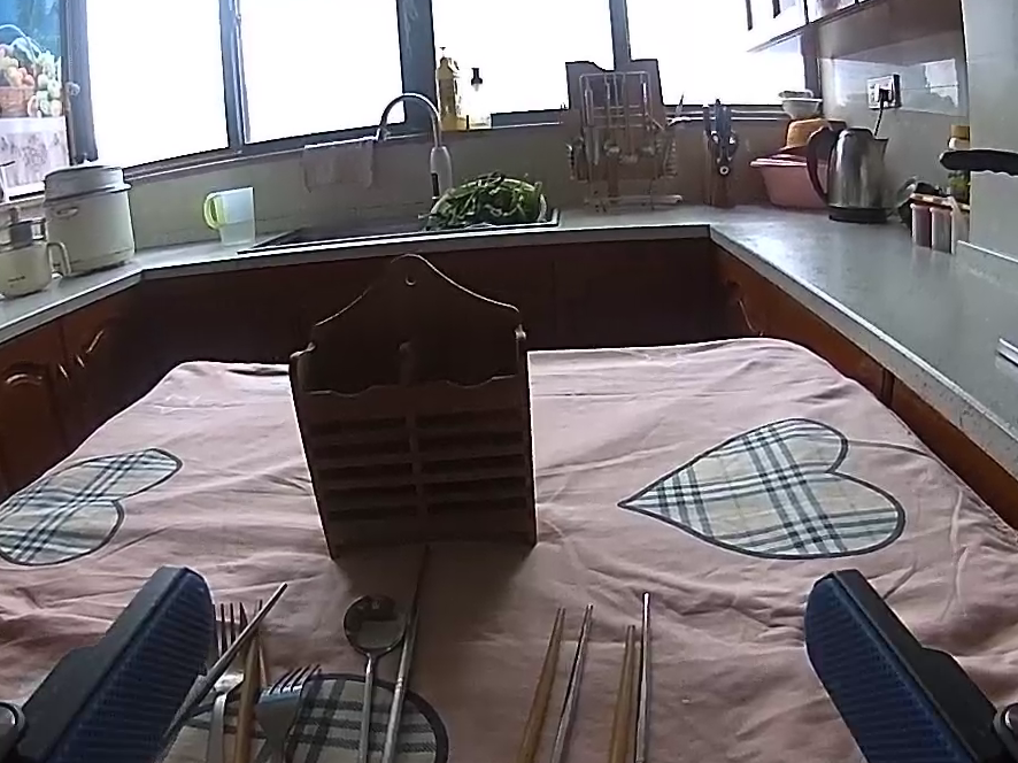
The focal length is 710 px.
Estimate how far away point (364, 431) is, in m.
0.44
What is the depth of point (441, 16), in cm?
215.3
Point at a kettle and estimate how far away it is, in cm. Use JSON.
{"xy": [846, 156], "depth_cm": 148.7}
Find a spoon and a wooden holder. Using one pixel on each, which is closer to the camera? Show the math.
Spoon: at (373, 618), depth ≈ 36.4 cm
Wooden holder: at (411, 390), depth ≈ 43.0 cm
Compare the depths: 36.4 < 43.0
Closer to the camera: spoon
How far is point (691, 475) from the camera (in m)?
0.53
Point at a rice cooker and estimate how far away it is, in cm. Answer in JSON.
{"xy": [86, 198], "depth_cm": 167.4}
